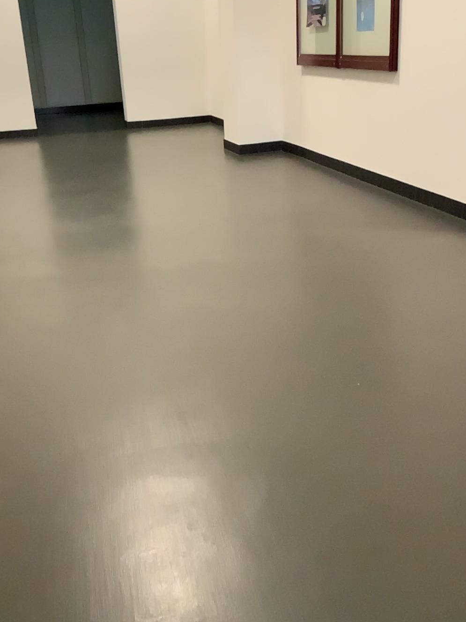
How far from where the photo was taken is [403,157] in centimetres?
502

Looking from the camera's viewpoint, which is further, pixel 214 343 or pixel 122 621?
pixel 214 343

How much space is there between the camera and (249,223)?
4643mm

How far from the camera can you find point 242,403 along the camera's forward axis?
243 centimetres

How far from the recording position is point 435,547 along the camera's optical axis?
1.69 m

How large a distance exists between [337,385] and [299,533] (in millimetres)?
818

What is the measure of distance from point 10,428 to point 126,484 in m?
0.55

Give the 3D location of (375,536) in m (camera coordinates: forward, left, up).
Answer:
(1.74, -0.34, -0.53)

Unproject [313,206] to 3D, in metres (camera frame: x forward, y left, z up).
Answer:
(5.01, -0.53, 0.69)

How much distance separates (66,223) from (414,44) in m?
2.47

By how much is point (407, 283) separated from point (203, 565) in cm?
212

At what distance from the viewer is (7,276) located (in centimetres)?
391

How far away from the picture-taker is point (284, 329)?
9.93ft

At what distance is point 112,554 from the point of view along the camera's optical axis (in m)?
1.73

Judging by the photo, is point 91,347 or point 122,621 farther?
point 91,347

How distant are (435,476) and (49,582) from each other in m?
1.02

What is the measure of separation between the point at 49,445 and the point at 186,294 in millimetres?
1395

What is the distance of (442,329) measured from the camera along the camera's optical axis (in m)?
2.93

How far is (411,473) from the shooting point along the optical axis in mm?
1991

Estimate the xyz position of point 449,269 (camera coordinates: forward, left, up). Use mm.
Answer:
(3647, -1050, 199)
